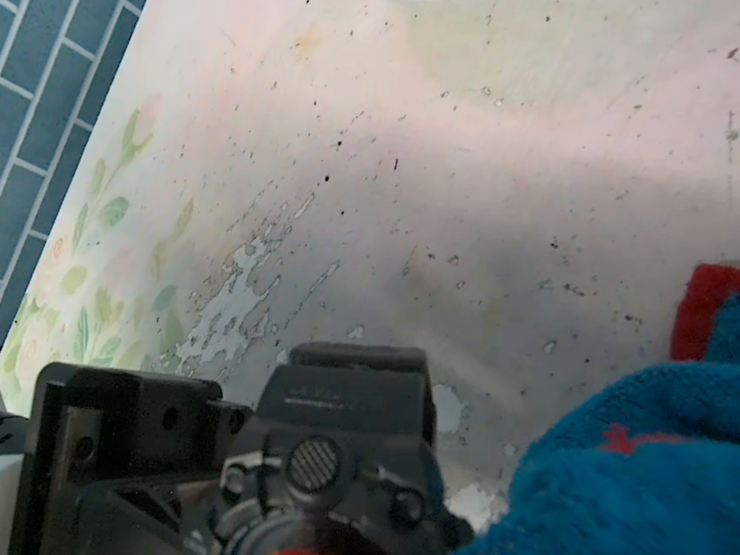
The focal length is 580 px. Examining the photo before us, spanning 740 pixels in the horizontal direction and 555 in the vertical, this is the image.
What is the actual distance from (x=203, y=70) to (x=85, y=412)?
1.180 feet

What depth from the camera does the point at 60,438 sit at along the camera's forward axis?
12.7cm

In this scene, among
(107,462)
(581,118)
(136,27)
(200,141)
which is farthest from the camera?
(136,27)

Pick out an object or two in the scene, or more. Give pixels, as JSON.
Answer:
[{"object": "black watch", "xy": [319, 467]}]

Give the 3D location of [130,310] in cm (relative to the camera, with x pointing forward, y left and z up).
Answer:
(40.7, 17.8, -2.3)

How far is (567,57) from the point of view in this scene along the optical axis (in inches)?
9.75

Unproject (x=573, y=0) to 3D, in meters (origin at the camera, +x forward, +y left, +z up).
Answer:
(0.254, -0.076, 0.101)

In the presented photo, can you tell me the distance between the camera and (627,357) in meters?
0.202

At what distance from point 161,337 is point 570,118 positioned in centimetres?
26.7

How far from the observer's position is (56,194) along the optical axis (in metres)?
0.603

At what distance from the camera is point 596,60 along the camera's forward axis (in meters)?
0.240

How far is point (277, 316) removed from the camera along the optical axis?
30.6cm

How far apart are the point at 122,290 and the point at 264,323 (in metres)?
0.176

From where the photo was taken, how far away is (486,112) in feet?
0.863

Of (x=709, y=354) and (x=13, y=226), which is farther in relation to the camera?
(x=13, y=226)

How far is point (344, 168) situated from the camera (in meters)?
0.307

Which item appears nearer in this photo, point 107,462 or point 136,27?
point 107,462

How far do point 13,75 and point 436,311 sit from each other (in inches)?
20.50
